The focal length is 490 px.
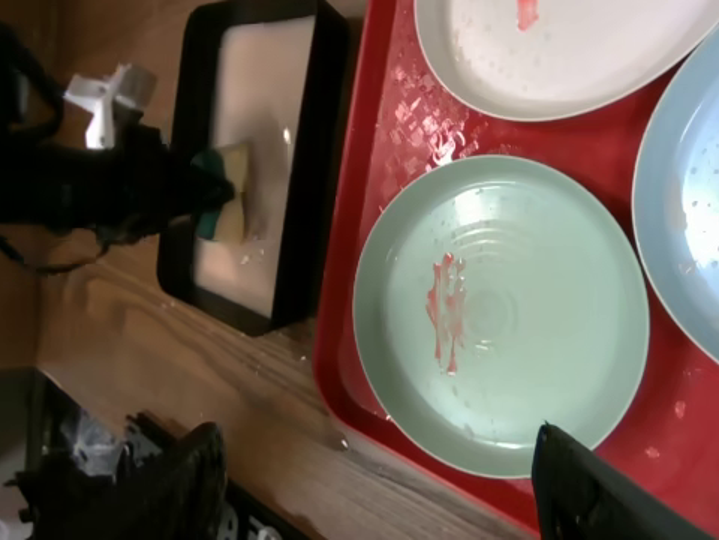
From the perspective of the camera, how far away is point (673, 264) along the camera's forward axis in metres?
0.22

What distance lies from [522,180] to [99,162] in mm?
284

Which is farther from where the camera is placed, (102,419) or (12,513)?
(102,419)

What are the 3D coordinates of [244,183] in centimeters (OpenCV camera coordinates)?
(-10.3, -7.8, 44.2)

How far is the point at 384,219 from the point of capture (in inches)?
12.99

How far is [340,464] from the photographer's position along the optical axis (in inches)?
14.93

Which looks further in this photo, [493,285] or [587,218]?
[493,285]

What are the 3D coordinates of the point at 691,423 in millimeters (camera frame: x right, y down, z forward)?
(160, 74, 226)

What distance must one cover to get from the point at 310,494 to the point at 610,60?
37.3 cm

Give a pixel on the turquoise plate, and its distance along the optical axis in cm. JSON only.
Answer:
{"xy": [505, 314], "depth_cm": 28.7}

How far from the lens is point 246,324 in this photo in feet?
1.45

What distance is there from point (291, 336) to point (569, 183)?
0.26m

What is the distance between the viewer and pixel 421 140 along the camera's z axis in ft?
1.08

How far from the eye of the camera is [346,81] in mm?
369

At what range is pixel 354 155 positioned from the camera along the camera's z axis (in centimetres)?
35.5

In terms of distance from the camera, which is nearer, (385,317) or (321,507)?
(385,317)

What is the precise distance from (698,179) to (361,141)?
213mm

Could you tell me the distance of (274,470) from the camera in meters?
0.43
